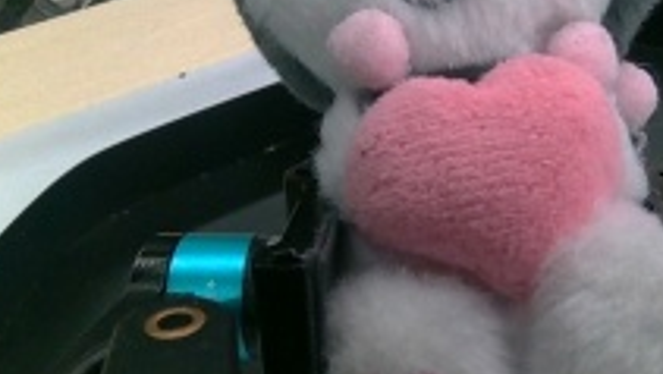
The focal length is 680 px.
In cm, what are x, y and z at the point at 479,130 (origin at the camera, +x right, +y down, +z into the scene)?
(1.6, -0.6, 7.3)

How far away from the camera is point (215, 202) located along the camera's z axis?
0.801 ft

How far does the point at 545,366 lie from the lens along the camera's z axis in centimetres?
7.3

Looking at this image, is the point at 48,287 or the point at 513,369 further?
the point at 48,287

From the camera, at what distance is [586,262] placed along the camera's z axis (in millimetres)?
70

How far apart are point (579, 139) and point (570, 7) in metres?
0.02

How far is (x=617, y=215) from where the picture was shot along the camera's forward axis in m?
0.07

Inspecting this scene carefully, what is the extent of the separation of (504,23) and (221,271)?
46 mm

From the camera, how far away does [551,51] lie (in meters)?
0.08

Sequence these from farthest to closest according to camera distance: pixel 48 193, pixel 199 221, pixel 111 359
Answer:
pixel 199 221 → pixel 48 193 → pixel 111 359

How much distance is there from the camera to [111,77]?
0.32m

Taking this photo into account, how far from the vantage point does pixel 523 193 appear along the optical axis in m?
0.07

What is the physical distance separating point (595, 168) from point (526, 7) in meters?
0.02

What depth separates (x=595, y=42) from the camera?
0.08 m

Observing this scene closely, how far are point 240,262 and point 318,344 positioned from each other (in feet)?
0.05

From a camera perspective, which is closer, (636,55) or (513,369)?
(513,369)

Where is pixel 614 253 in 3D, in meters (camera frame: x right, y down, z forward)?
(0.030, 0.007, 0.070)

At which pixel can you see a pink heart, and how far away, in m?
(460, 114), 0.074 m
